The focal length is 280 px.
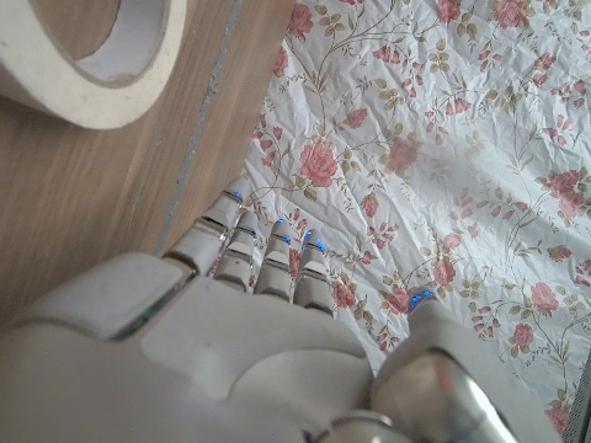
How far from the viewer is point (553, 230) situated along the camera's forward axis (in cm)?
57.2

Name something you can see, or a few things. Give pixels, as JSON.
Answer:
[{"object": "white tape roll", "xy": [64, 51]}]

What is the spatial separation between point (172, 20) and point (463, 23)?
0.63 metres

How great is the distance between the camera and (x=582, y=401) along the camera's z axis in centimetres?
108.2

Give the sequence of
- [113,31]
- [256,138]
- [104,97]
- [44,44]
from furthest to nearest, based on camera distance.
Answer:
1. [256,138]
2. [113,31]
3. [104,97]
4. [44,44]

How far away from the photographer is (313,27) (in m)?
0.56

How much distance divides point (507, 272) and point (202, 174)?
2.045ft

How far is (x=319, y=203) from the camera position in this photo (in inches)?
21.75

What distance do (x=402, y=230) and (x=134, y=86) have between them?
0.52 metres

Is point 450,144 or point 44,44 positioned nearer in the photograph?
point 44,44

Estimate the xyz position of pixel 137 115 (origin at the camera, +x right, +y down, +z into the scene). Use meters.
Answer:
(-0.080, -0.050, 0.144)

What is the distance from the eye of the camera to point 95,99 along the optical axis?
11.6 cm

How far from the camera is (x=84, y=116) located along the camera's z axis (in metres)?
0.11

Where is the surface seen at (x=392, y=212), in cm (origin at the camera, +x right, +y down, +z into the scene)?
(19.8, -1.7, 55.9)

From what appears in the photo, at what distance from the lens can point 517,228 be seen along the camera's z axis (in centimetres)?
57.1

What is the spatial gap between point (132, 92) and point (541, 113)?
0.74 metres

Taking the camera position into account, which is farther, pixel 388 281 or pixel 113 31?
pixel 388 281

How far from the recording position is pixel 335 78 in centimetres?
55.9
